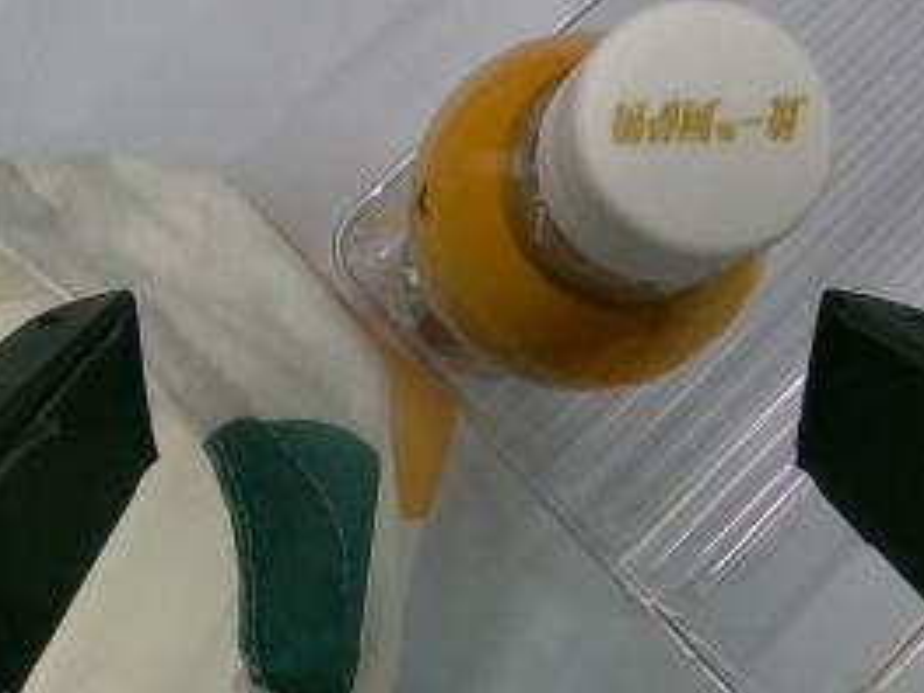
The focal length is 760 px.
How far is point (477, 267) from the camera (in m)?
0.112
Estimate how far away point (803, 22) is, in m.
0.264
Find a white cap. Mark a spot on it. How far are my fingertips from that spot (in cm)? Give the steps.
Where the fingertips would meet: pixel (464, 327), depth ≈ 11.4 cm
White cap: pixel (684, 131), depth ≈ 7.9 cm
Forward = object depth - fingertip depth = 7.9 - 11.4 = -3.5 cm
Right of the fingertips ≈ 2.0 cm
Down from the fingertips ≈ -2.3 cm
Total distance = sqrt(forward^2 + right^2 + down^2) = sqrt((-3.5)^2 + 2.0^2 + (-2.3)^2) = 4.6 cm
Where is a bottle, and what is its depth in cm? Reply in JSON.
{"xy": [624, 162], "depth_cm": 7.9}
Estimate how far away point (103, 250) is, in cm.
15.2
